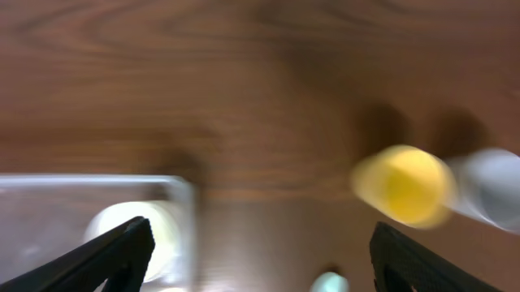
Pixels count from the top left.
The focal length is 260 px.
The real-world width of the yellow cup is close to three inches.
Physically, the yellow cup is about four inches in length.
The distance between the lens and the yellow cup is eleven inches.
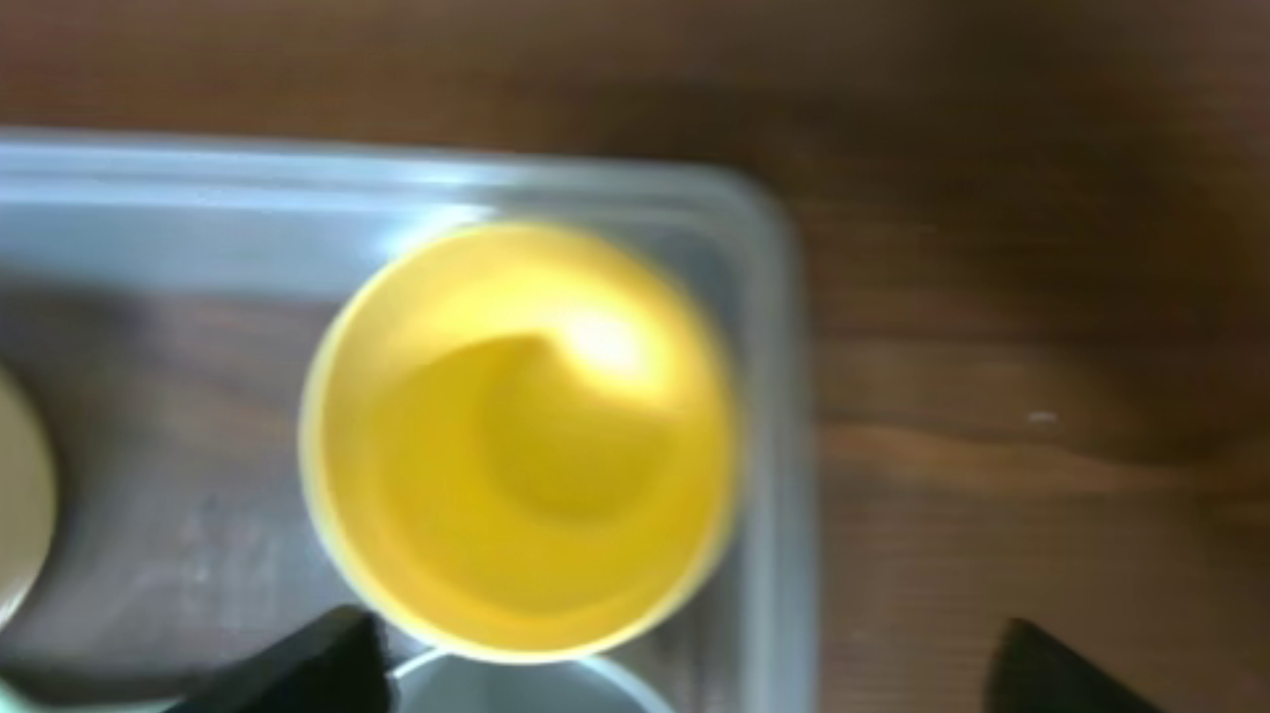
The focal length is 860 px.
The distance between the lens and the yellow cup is seven inches.
